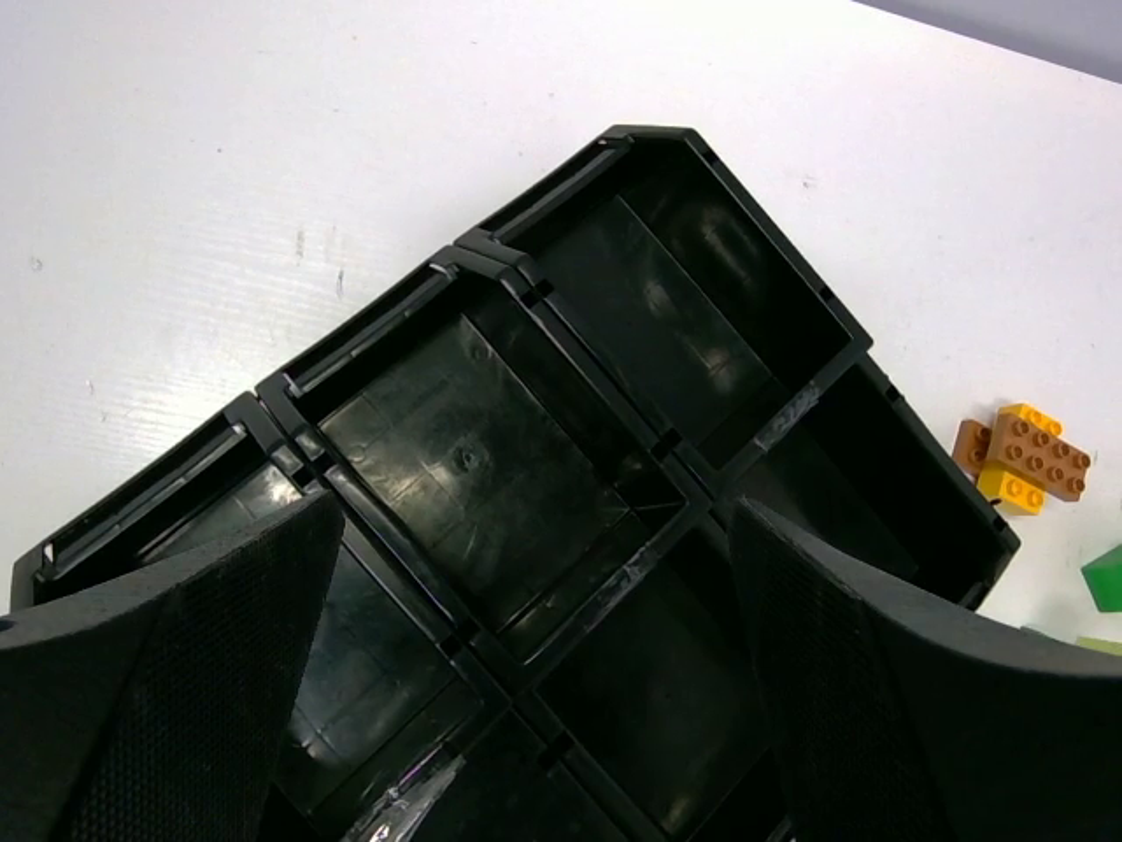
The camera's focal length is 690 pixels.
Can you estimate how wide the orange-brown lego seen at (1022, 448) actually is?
approximately 1.3 inches
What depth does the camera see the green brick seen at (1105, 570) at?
approximately 17.5 inches
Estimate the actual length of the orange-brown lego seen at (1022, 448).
approximately 2.6 inches
